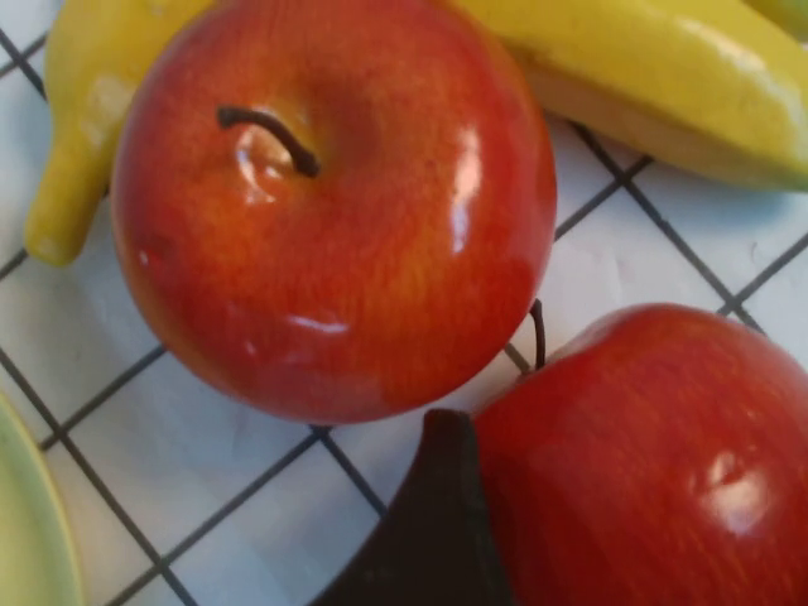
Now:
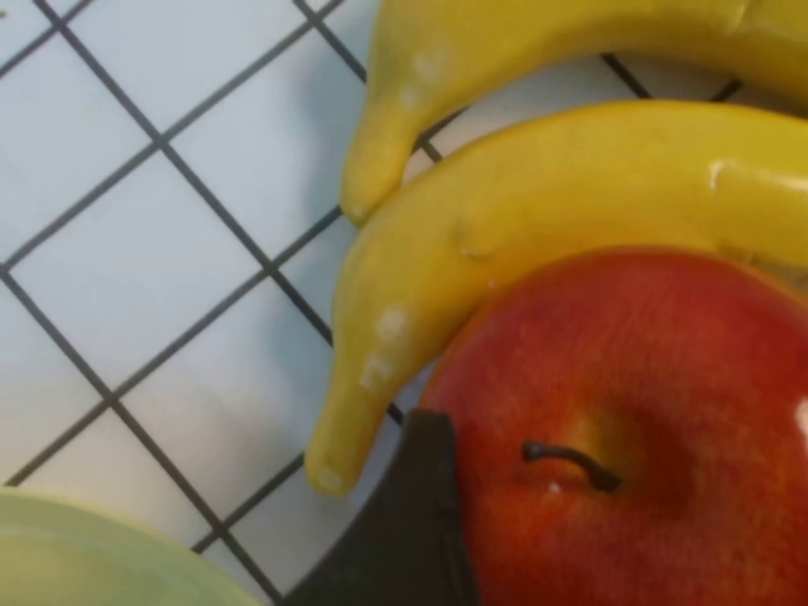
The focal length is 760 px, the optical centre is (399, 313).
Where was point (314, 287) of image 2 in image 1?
hidden
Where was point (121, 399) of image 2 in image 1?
out of view
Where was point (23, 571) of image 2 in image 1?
out of view
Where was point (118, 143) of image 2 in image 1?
out of view
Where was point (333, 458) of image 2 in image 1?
[47, 223]
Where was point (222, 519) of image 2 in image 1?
out of view
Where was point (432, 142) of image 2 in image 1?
out of view
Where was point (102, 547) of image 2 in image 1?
out of view
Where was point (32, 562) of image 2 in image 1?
out of view
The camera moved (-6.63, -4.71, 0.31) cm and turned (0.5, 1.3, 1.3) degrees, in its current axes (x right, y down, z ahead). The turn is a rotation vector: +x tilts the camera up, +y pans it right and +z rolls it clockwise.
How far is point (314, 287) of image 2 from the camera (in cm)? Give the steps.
In image 1: hidden, so can't triangulate
Depth: about 18.4 cm
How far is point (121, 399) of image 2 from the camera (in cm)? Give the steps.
In image 1: out of view, so can't triangulate
Depth: about 18.3 cm
